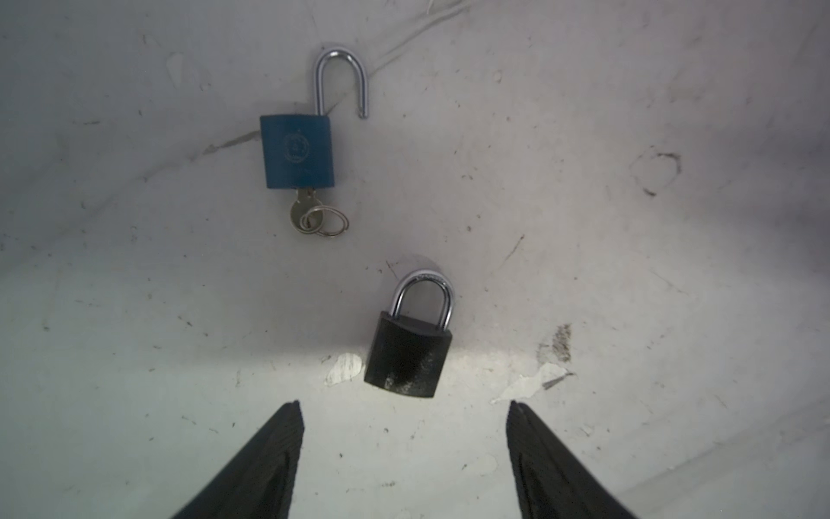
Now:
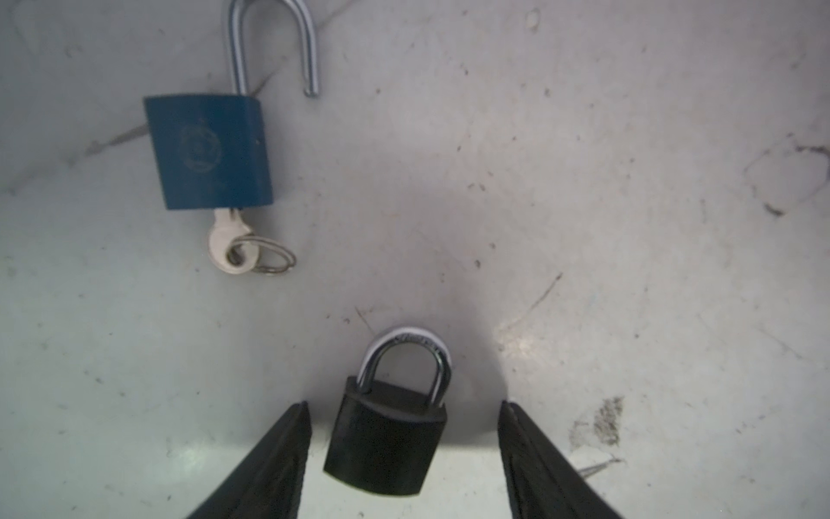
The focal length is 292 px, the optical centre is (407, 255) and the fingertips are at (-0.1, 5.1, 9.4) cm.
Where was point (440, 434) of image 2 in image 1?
[448, 348]
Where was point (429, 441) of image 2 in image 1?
[441, 352]
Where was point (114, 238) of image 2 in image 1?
[217, 212]
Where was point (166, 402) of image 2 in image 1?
[240, 340]
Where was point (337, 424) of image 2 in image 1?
[375, 342]
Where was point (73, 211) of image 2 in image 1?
[189, 193]
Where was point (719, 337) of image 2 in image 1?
[627, 278]
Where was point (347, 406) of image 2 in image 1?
[383, 327]
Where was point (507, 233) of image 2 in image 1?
[487, 207]
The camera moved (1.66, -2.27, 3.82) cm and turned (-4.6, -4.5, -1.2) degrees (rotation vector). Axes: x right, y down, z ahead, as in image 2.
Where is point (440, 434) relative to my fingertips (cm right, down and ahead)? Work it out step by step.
Same point in image 1: (448, 348)
Lens distortion: small
Corrected for the turn = (448, 348) rotated by (4.6, 4.5, 1.2) degrees = (469, 325)
Disparity in y = 325 - 434 = -109 px
Pixels from centre = 325 - 255 = 70 px
Depth = (focal length · move down - pixels from centre · move ahead) / disparity = (292 · (-2.27) - 70 · 3.82) / (-109) = (-662.84 - 267.4) / (-109) = -930.24 / (-109) = 8.5 cm
Right of the camera ≈ 1.0 cm
Down from the camera ≈ 4.9 cm
From the fingertips = (right, down, depth) - fingertips = (1.0, 4.9, 8.5) - (-0.1, 5.1, 9.4) = (1.1, -0.2, -0.9) cm
Between the fingers? yes
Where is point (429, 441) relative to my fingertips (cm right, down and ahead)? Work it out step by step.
Same point in image 1: (441, 352)
Lens distortion: small
Corrected for the turn = (441, 352) rotated by (4.6, 4.5, 1.2) degrees = (462, 328)
Disparity in y = 328 - 441 = -113 px
Pixels from centre = 328 - 255 = 73 px
Depth = (focal length · move down - pixels from centre · move ahead) / disparity = (292 · (-2.27) - 73 · 3.82) / (-113) = (-662.84 - 278.86) / (-113) = -941.7 / (-113) = 8.3 cm
Right of the camera ≈ 0.6 cm
Down from the camera ≈ 5.0 cm
From the fingertips = (right, down, depth) - fingertips = (0.6, 5.0, 8.3) - (-0.1, 5.1, 9.4) = (0.7, -0.1, -1.1) cm
Between the fingers? yes
